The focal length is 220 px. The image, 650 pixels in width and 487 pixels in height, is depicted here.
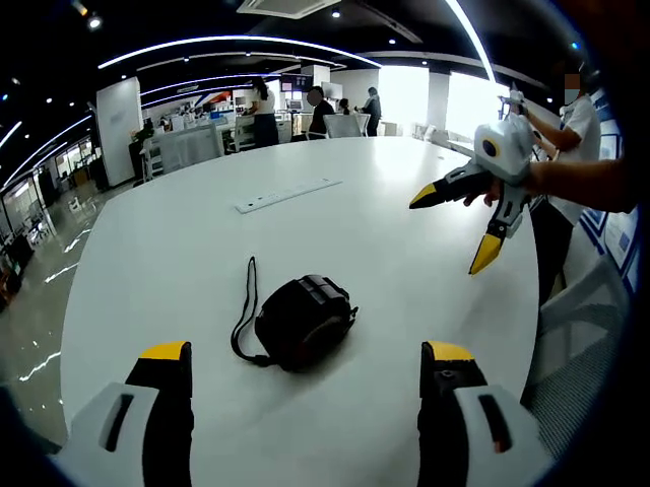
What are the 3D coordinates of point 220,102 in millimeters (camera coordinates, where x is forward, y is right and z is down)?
(4478, -2642, -3982)

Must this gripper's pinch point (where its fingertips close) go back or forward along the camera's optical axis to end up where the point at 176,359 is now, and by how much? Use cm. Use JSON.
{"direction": "back", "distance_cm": 4.5}

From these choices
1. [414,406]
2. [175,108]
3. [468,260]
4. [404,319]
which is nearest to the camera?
[414,406]

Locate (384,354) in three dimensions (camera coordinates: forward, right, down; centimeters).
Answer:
(20.1, 7.2, 11.4)

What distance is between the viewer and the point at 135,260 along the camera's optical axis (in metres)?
0.300

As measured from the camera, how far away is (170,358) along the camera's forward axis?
0.229 ft

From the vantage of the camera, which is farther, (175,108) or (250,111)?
(175,108)

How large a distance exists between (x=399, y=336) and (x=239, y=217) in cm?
36.1

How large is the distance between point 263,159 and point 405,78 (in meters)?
6.019

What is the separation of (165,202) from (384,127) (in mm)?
5832

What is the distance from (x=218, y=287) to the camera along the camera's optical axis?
0.883 feet

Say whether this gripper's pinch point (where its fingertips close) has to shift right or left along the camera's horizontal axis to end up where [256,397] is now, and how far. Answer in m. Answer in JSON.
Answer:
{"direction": "left", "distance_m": 0.061}

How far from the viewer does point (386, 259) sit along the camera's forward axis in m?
0.324

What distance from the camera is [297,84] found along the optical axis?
295.5 centimetres

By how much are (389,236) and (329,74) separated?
711.0cm

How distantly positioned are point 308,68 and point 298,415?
7.050 meters

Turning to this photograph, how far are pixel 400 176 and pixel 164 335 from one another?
2.515 ft

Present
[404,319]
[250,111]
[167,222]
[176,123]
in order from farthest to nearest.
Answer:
[176,123], [250,111], [167,222], [404,319]

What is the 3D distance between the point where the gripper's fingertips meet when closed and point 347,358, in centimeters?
10.4

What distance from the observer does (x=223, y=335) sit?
213 mm

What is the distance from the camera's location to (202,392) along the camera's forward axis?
15.5 centimetres

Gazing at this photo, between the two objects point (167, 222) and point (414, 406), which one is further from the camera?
point (167, 222)

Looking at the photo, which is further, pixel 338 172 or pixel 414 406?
pixel 338 172

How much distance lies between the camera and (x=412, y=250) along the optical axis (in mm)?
346

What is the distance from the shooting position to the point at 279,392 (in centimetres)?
16.8

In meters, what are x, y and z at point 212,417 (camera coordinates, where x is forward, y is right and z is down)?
(0.136, -0.098, 0.160)

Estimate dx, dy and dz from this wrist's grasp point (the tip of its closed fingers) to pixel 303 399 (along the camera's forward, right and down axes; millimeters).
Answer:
(48, -16, 83)
